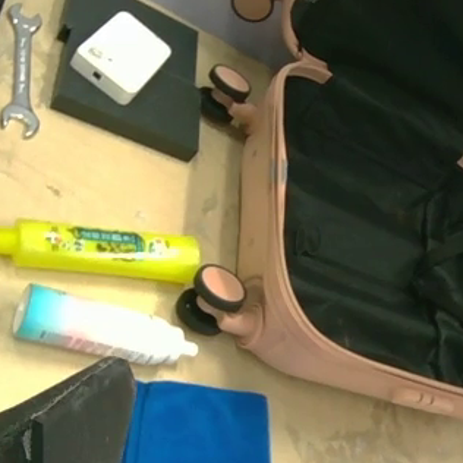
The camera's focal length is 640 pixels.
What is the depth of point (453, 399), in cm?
67.8
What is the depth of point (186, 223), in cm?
69.4
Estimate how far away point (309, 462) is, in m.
0.650
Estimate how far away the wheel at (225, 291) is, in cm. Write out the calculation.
Actual size: about 5.4 cm
Opposite edges: (196, 272), (244, 304)
Size in pixels = sqrt((244 - 196)^2 + (304 - 272)^2) = 58 px
Depth = focal length * actual size / size in pixels = 640 * 5.4 / 58 = 59.6 cm
